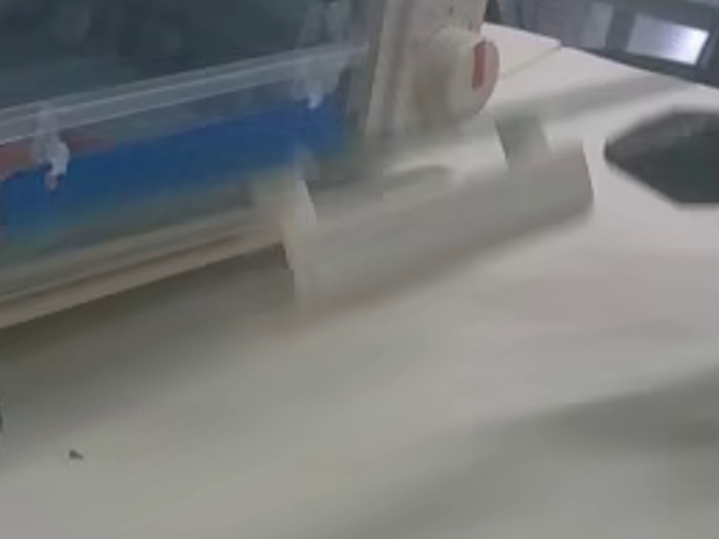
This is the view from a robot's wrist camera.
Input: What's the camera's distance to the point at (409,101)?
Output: 44cm
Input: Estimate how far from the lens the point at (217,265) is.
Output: 41cm
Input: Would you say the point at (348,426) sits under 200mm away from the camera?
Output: No
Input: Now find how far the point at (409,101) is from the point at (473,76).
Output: 3cm
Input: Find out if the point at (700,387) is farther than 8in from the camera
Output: Yes
